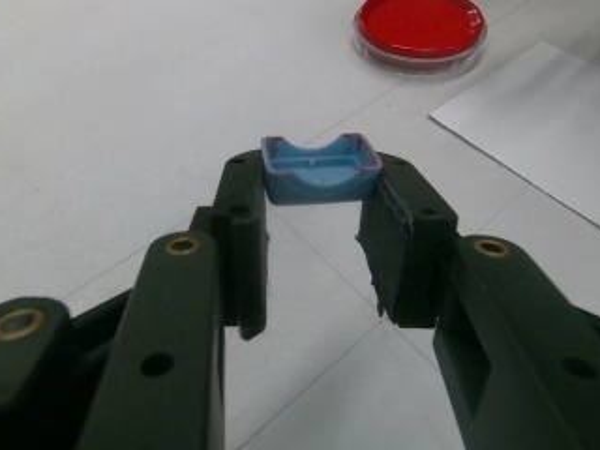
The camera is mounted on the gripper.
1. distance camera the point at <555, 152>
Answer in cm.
20.4 cm
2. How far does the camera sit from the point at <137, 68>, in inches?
9.9 in
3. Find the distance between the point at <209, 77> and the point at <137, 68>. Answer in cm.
4.9 cm
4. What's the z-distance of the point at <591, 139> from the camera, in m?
0.208 m
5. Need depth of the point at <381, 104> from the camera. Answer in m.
0.228 m
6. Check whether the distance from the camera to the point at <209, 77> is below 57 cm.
yep
